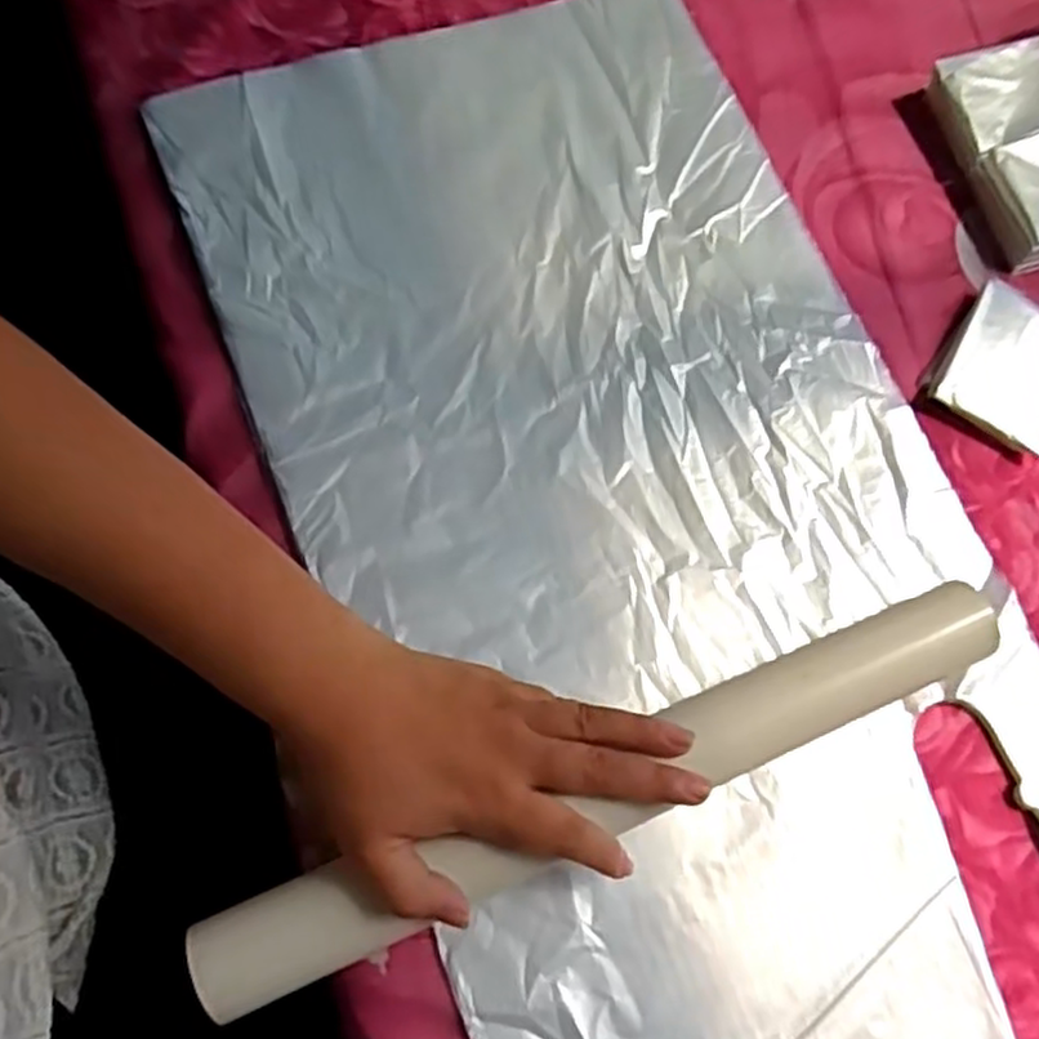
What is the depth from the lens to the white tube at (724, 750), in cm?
38.0
